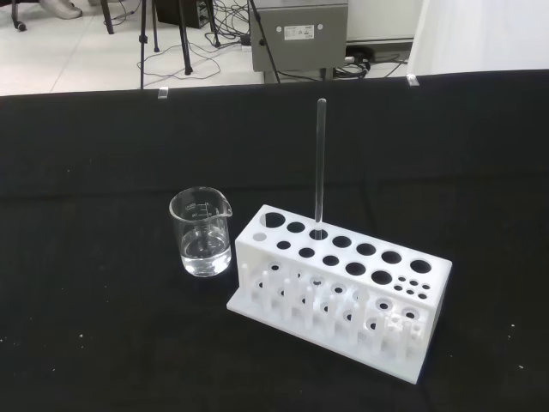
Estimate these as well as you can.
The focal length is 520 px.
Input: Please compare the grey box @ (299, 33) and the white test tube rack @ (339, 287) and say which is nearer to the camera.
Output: the white test tube rack
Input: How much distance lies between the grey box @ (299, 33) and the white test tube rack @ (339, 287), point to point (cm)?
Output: 210 cm
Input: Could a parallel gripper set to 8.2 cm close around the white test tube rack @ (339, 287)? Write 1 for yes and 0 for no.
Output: 0
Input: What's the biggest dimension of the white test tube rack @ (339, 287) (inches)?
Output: 9 in
